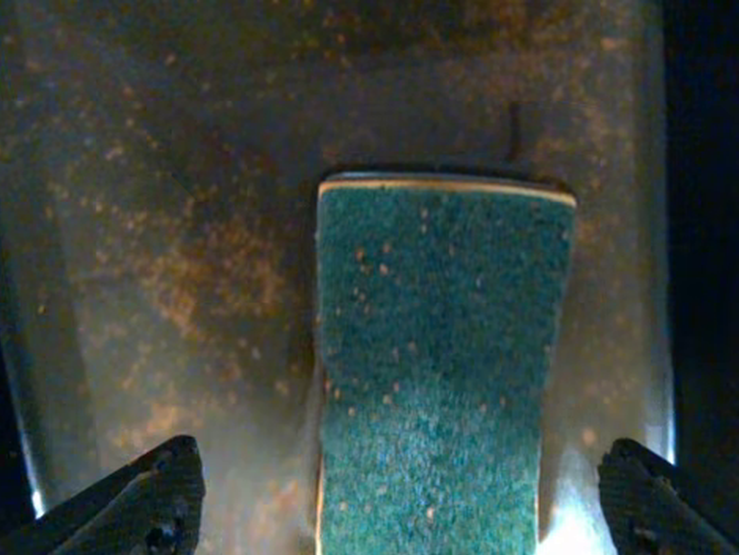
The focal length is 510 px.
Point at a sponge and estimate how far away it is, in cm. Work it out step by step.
Pixel: (446, 245)
Opposite edges: (325, 371), (547, 371)
Apparent size = 547 - 325 = 222 px
Real size ≈ 4.6 cm
Depth = focal length * real size / apparent size = 510 * 4.6 / 222 = 10.6 cm
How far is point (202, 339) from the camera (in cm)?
13.4
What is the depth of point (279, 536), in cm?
14.2
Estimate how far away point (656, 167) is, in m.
0.124
